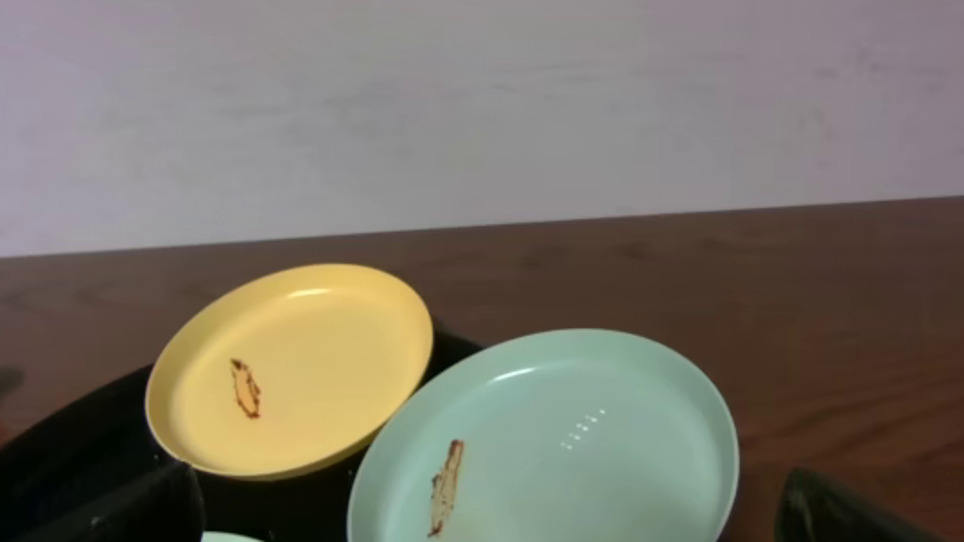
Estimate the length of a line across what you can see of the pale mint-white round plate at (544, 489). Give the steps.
Actual span ≈ 18.0 cm
Opposite edges: (356, 480), (736, 480)
Apparent span = 736 - 356 = 380 px
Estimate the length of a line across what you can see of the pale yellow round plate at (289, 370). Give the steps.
Actual span ≈ 17.9 cm
Opposite edges: (156, 440), (425, 306)
Apparent span = sqrt((425 - 156)^2 + (440 - 306)^2) = 301 px
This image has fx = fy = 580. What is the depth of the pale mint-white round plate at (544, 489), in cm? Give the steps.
Distance from the camera = focal length * actual span / apparent span = 580 * 18.0 / 380 = 27.5 cm
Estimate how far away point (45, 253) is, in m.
0.644
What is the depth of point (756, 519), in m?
0.280
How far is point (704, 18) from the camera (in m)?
0.489
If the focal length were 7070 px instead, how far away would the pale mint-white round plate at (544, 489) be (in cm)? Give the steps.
Distance from the camera = focal length * actual span / apparent span = 7070 * 18.0 / 380 = 334.9 cm
